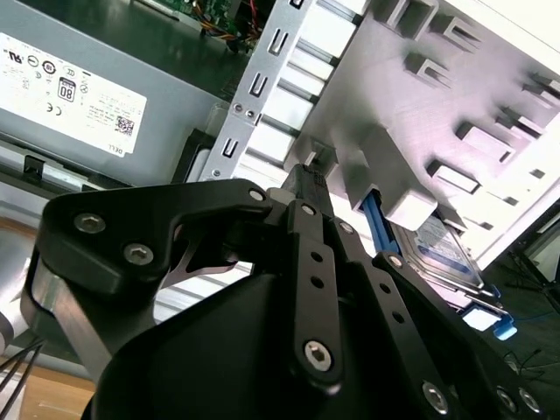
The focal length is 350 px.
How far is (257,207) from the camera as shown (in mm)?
111

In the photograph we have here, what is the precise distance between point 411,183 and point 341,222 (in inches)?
5.24

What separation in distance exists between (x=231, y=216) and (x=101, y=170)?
0.147m

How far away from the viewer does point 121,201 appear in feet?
0.278

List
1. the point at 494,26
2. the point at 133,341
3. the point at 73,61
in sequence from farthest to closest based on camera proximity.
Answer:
the point at 494,26 > the point at 73,61 > the point at 133,341

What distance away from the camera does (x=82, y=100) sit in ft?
0.631

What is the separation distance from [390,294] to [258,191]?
0.179 ft

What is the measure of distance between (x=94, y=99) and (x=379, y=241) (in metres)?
0.237

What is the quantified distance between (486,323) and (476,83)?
0.218 m

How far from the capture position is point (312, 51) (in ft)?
1.052

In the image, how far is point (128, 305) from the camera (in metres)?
0.073

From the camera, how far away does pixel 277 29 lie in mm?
158

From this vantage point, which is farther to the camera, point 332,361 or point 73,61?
point 73,61

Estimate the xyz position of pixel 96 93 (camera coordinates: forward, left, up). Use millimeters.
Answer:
(190, 101, 64)

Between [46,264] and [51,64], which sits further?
[51,64]

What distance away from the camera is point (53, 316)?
0.079 m

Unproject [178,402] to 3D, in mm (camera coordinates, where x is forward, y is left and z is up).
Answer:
(53, 16, -30)

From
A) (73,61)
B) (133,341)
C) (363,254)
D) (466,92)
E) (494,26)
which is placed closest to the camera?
(133,341)

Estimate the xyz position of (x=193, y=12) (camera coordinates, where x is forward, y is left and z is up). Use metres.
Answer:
(0.290, 0.072, 0.165)

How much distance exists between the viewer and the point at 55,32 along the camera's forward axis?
0.175m

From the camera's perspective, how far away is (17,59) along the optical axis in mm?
182

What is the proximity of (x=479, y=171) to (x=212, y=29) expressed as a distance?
0.305m

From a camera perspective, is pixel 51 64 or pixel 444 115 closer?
pixel 51 64
